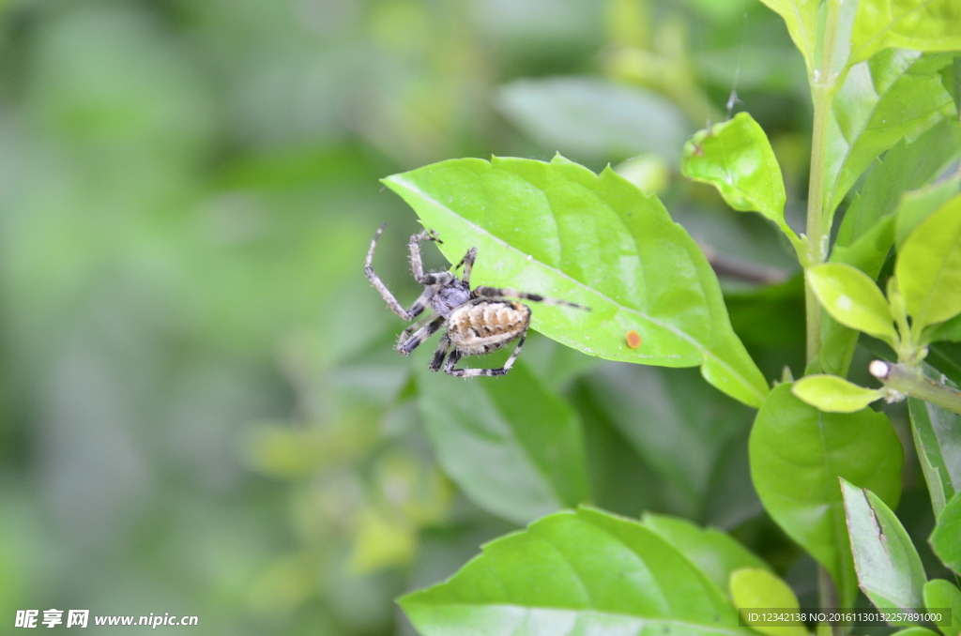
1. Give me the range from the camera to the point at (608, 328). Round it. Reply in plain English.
It's roughly 11 centimeters from the lens.
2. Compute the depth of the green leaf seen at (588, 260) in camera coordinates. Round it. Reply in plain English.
It's roughly 11 centimeters from the lens.
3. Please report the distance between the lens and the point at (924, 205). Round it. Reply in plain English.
9 centimeters or so.
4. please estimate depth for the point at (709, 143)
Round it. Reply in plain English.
Roughly 10 centimeters from the viewpoint.
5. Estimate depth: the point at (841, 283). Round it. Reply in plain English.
10 centimeters, roughly.
